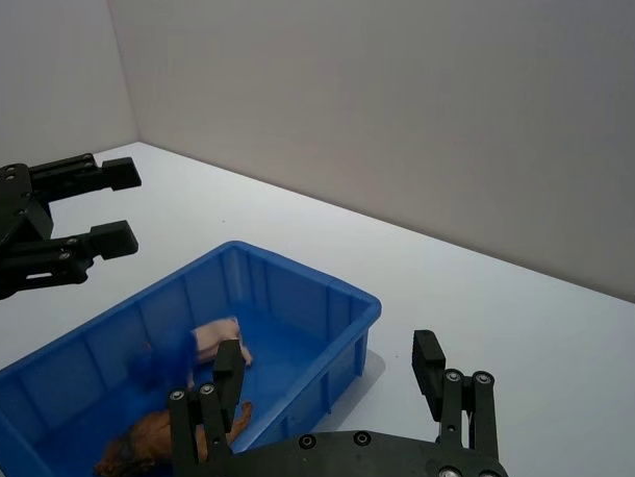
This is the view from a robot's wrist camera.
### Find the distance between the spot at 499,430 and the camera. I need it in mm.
310 millimeters

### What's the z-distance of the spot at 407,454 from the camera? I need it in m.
0.109 meters

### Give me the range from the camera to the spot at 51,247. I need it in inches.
7.9 inches

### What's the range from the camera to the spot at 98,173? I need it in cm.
26.0 centimeters

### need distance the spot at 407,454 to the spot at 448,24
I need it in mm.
461 millimeters

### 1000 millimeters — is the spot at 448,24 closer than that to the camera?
yes

